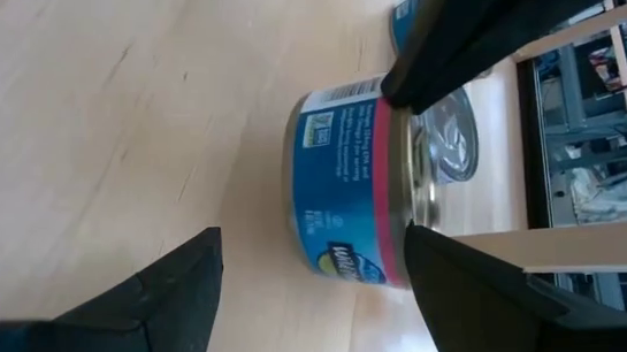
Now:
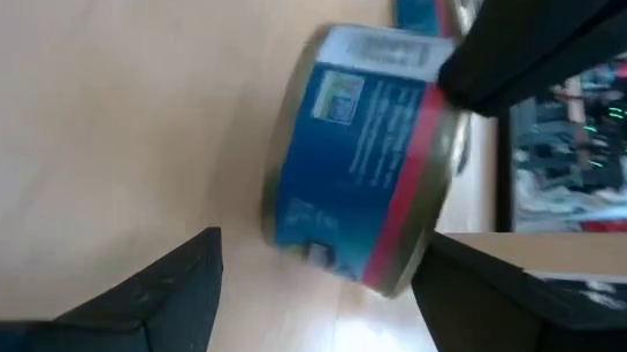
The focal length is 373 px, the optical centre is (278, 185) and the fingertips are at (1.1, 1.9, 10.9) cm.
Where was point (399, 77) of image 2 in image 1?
[357, 102]
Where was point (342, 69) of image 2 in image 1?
[317, 111]
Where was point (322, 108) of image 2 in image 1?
[309, 139]
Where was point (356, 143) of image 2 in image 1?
[336, 153]
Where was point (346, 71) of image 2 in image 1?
[320, 112]
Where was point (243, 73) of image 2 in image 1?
[246, 107]
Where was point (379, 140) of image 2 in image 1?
[351, 147]
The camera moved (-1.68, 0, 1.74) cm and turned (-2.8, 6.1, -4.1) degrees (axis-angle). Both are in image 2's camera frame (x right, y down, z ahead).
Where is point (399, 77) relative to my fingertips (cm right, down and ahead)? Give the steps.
Match in image 1: (357, 102)
Lens distortion: small
Corrected for the turn = (357, 102) rotated by (2.8, -6.1, 4.1) degrees = (323, 89)
Parallax in x = 323 - 399 = -76 px
Pixels from centre = 323 - 278 = 45 px
Depth = (focal length × move right - pixels from centre × move ahead) / parallax = (373 × (-1.68) - 45 × 1.74) / (-76) = (-626.64 - 78.3) / (-76) = -704.94 / (-76) = 9.3 cm
Right of the camera = (x - centre x) × depth / focal length = (399 - 278) × 9.3 / 373 = 3.0 cm
Down from the camera = (y - centre y) × depth / focal length = (77 - 185) × 9.3 / 373 = -2.7 cm
Offset = (right, down, depth) - fingertips = (3.0, -2.7, 9.3) - (1.1, 1.9, 10.9) = (1.9, -4.6, -1.6) cm
If I closed now, would that point be between the fingertips? no
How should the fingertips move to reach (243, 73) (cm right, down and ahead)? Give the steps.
Match in image 1: (246, 107)
Lens distortion: small
Corrected for the turn = (246, 107) rotated by (2.8, -6.1, 4.1) degrees = (211, 83)
Parallax in x = 211 - 243 = -32 px
Pixels from centre = 211 - 278 = -67 px
Depth = (focal length × move right - pixels from centre × move ahead) / parallax = (373 × (-1.68) - (-67) × 1.74) / (-32) = (-626.64 - (-116.58)) / (-32) = -510.06 / (-32) = 15.9 cm
Right of the camera = (x - centre x) × depth / focal length = (243 - 278) × 15.9 / 373 = -1.5 cm
Down from the camera = (y - centre y) × depth / focal length = (73 - 185) × 15.9 / 373 = -4.8 cm
Offset = (right, down, depth) - fingertips = (-1.5, -4.8, 15.9) - (1.1, 1.9, 10.9) = (-2.6, -6.7, 5.0) cm
If I closed now, would that point be between the fingertips? no
